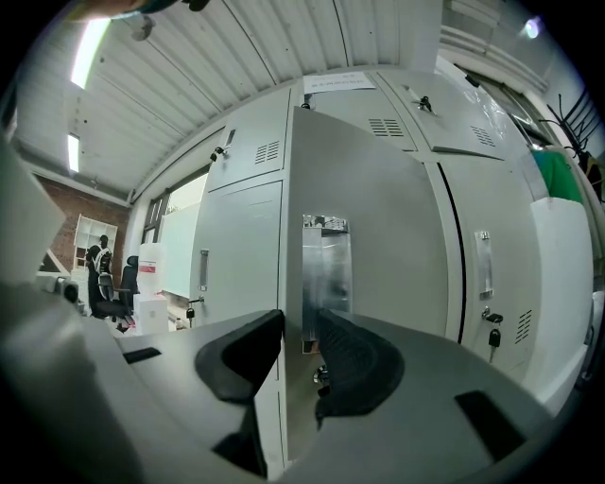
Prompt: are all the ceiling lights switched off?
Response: no, they're on

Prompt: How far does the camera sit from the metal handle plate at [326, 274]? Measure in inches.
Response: 4.2 in

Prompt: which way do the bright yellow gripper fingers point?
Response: the fingers are black, not yellow

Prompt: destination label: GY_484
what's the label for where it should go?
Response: GY_484

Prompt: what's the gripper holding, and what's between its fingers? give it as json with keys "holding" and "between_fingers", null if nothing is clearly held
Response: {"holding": null, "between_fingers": "edge of a grey metal door"}

